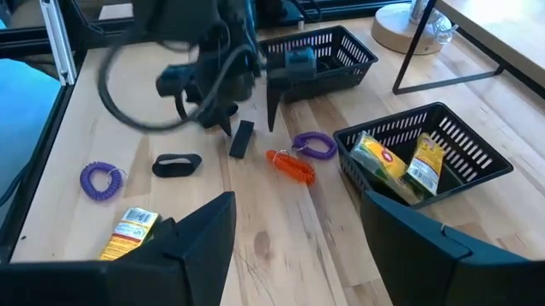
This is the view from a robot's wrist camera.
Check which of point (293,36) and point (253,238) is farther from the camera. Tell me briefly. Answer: Point (293,36).
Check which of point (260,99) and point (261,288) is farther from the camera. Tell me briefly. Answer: Point (260,99).
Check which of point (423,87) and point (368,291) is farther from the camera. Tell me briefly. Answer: Point (423,87).
